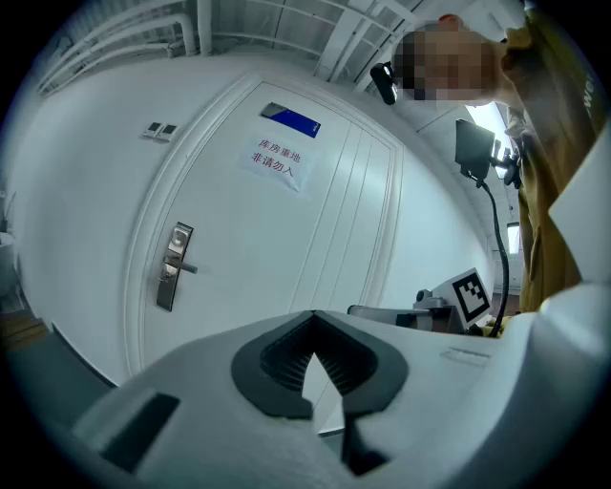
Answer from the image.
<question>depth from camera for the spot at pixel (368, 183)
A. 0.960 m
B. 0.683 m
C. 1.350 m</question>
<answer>B</answer>
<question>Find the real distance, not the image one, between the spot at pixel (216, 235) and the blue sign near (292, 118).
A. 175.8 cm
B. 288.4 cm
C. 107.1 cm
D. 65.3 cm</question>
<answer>D</answer>
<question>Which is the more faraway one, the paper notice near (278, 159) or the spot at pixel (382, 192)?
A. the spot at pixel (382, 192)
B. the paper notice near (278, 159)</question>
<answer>A</answer>
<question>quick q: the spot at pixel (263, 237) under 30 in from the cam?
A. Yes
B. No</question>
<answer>A</answer>
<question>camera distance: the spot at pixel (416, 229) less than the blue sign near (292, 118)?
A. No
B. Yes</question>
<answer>A</answer>
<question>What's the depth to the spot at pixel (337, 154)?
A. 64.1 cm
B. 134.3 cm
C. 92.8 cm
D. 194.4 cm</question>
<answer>A</answer>
